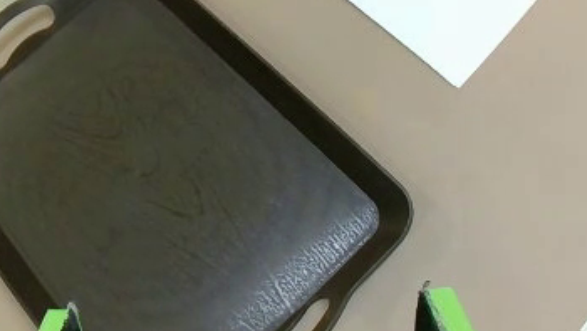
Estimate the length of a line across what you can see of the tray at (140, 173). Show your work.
Actual size ≈ 29.2 cm
Edge pixels: (30, 316), (266, 64)
Size in pixels = sqrt((266 - 30)^2 + (316 - 64)^2) = 345 px
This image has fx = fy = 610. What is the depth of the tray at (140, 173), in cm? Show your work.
Distance from the camera = focal length * actual size / size in pixels = 610 * 29.2 / 345 = 51.6 cm
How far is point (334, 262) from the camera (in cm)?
47.1
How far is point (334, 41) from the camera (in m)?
0.543
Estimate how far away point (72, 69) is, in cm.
56.6
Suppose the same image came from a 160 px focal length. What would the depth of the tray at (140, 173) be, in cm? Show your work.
Distance from the camera = focal length * actual size / size in pixels = 160 * 29.2 / 345 = 13.5 cm
